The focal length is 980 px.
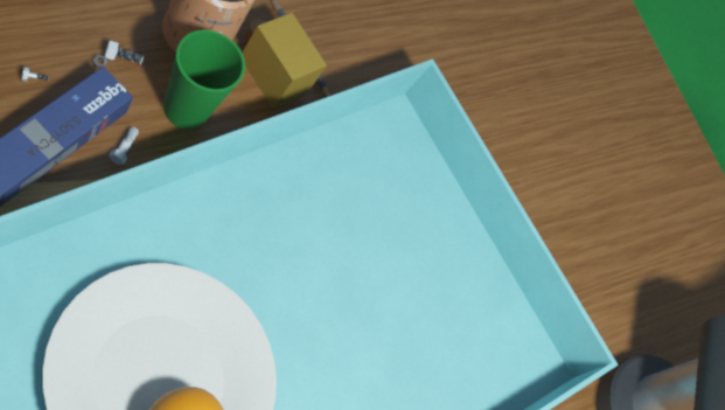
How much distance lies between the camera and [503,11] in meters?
1.330

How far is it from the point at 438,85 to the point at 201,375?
436 millimetres

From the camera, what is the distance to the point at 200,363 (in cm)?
96.1

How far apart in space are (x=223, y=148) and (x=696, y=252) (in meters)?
0.656

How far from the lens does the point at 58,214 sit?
93.0 centimetres

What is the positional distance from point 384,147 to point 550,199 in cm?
23.0

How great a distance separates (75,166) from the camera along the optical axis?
0.996 metres

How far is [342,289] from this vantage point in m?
1.062

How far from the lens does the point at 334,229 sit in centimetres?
108.6

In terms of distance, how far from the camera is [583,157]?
4.213 ft

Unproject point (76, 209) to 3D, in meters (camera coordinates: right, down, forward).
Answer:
(-0.280, 0.005, 0.945)

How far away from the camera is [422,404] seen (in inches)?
41.23

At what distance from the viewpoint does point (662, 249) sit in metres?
1.277

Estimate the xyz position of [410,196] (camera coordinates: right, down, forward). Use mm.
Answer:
(56, -10, 1144)

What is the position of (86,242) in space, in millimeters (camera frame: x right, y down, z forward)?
(-275, 37, 965)
